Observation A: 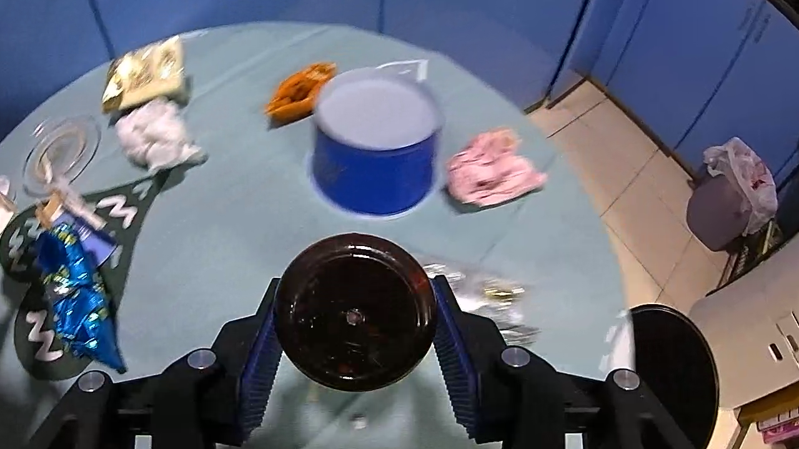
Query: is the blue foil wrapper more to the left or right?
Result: left
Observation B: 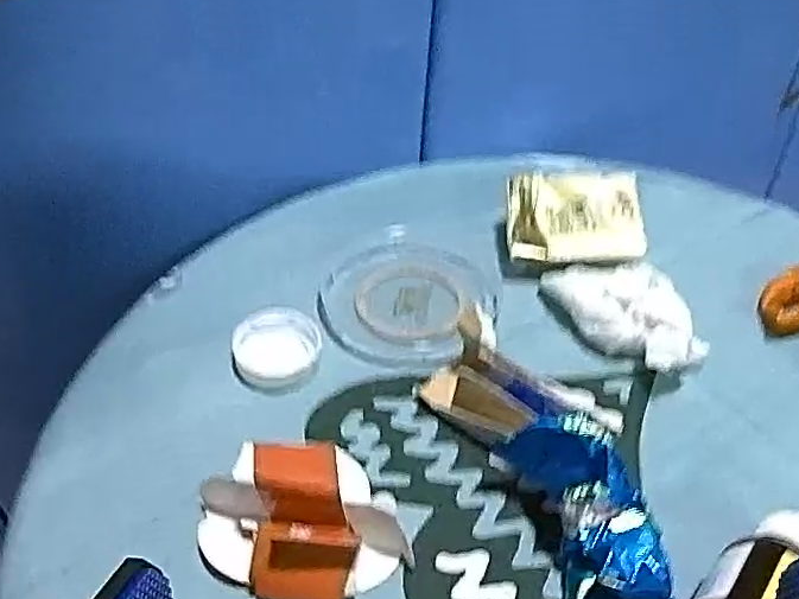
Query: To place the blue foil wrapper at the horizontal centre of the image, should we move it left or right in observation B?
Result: left
